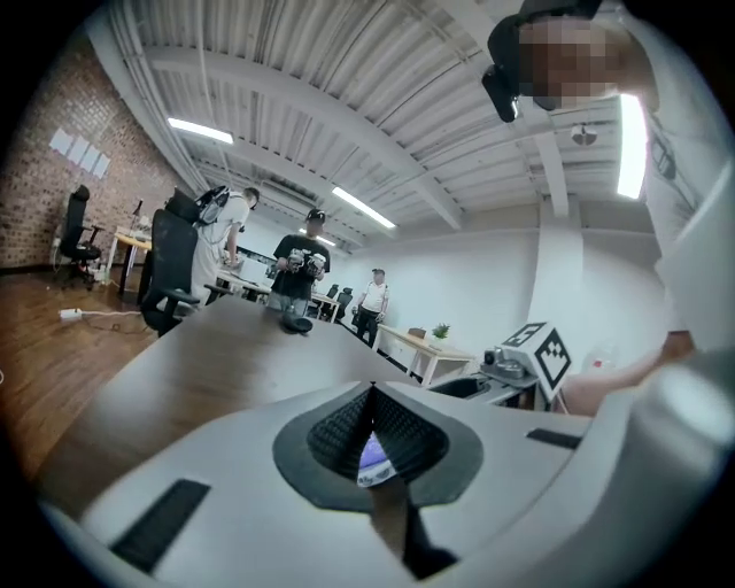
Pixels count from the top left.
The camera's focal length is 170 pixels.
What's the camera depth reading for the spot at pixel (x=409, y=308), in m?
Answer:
3.20 m
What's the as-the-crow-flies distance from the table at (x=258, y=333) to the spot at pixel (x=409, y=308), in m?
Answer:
2.89 m
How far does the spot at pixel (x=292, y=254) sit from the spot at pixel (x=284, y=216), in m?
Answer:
5.05 m
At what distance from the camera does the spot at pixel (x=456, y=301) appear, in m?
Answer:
2.49 m
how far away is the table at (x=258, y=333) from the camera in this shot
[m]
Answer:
0.55 m
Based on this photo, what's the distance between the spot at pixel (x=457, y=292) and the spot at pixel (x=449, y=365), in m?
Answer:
1.11 m
